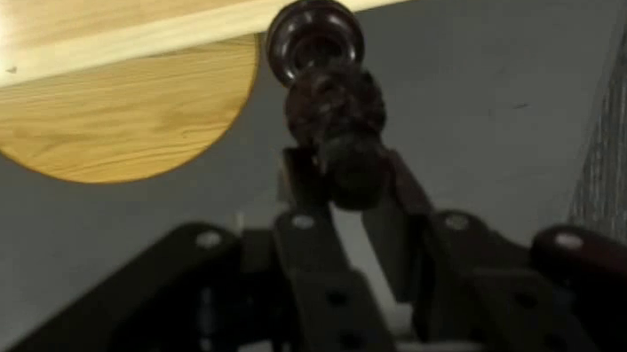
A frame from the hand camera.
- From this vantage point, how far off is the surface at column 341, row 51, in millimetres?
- I'd say 187 mm.
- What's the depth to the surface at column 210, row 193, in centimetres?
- 166 cm.
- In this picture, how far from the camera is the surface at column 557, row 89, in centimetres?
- About 179 cm from the camera.
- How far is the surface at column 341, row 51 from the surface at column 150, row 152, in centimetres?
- roughly 59 cm
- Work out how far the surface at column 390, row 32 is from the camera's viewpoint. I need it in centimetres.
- Estimated at 151 cm.
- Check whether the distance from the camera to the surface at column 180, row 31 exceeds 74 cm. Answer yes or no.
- no
